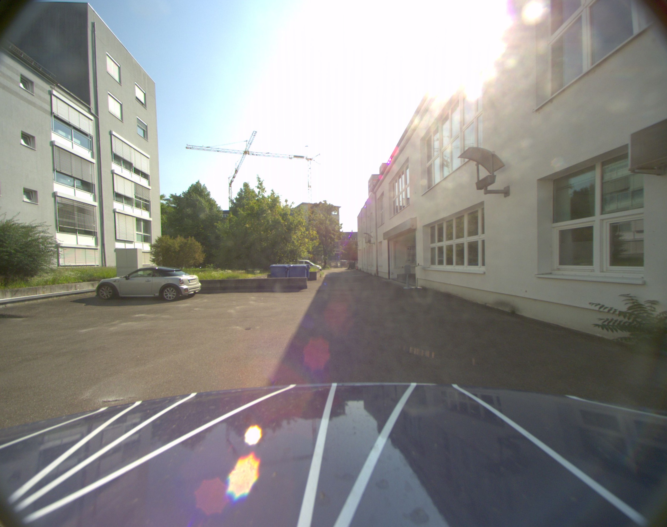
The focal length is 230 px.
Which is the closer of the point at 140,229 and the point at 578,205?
the point at 578,205

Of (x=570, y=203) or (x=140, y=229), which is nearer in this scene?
(x=570, y=203)

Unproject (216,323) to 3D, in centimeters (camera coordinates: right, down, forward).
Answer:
(-334, 161, 660)

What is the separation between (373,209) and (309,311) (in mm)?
18801

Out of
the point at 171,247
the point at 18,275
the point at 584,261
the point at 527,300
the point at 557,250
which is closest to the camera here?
the point at 584,261

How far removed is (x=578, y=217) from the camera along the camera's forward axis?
5746 millimetres

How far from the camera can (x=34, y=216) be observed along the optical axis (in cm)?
1310

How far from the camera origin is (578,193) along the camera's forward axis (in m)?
5.04

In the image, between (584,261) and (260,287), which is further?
(260,287)

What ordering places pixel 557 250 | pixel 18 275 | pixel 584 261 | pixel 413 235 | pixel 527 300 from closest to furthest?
pixel 584 261 < pixel 557 250 < pixel 527 300 < pixel 18 275 < pixel 413 235

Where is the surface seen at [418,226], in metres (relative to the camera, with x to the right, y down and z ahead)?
(4.32, -2.04, 12.12)

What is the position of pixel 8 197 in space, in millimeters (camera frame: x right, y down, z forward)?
(-16657, -3488, 11958)

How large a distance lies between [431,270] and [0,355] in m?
13.2

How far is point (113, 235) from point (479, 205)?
2455cm

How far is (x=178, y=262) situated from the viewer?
19943mm

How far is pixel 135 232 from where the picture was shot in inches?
815

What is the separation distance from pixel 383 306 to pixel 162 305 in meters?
8.69

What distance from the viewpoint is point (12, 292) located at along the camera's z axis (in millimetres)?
7974

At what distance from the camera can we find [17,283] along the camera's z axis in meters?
8.21

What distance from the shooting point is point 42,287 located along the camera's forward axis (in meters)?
8.86

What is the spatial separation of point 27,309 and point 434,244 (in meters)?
15.9

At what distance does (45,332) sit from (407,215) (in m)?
14.7

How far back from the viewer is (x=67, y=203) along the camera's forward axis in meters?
14.9
